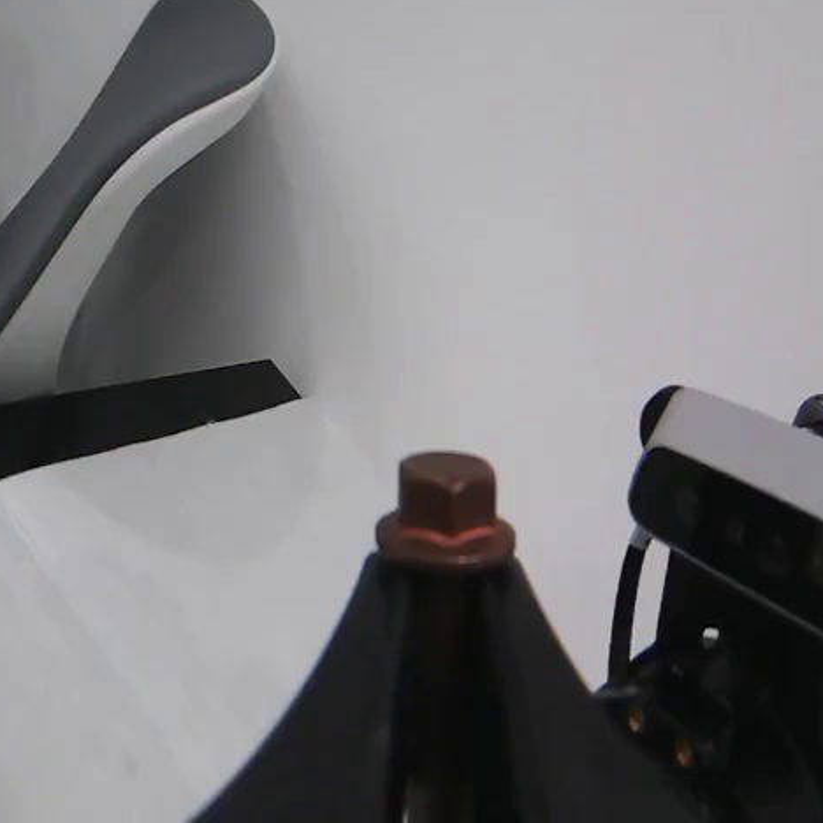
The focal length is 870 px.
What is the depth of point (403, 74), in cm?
58.3
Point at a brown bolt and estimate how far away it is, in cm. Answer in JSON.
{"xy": [444, 524], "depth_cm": 10.5}
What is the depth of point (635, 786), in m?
0.075
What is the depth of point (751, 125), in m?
0.483
